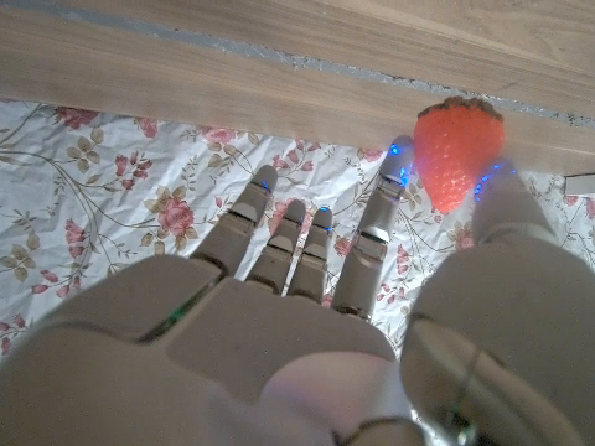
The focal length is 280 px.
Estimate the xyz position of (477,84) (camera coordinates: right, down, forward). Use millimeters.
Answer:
(179, -126, 257)

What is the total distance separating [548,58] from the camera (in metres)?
0.21

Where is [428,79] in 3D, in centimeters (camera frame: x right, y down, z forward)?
(12.9, -13.0, 26.2)

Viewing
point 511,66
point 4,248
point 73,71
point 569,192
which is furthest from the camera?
point 569,192

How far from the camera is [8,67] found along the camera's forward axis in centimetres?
33.5

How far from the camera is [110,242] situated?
0.49 m

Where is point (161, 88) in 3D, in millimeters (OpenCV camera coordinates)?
(-153, -143, 348)

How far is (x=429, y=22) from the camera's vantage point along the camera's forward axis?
0.617 feet

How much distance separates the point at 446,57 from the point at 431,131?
0.14 m

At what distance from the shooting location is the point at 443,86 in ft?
0.88

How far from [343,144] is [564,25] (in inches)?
14.08

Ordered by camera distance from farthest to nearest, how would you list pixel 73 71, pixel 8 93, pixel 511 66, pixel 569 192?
pixel 569 192 → pixel 8 93 → pixel 73 71 → pixel 511 66

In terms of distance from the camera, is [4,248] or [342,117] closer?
[342,117]

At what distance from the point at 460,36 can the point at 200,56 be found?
0.719 feet

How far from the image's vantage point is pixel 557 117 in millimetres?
308

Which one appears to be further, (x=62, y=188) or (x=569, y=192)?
(x=569, y=192)

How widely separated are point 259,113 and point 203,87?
0.281 ft

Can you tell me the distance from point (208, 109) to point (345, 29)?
25.1 cm

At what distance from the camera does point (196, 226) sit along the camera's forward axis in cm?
50.3

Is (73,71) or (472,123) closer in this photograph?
(472,123)

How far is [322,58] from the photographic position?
0.25 meters

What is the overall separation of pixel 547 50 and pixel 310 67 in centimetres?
19.3

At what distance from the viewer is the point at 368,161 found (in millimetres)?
546
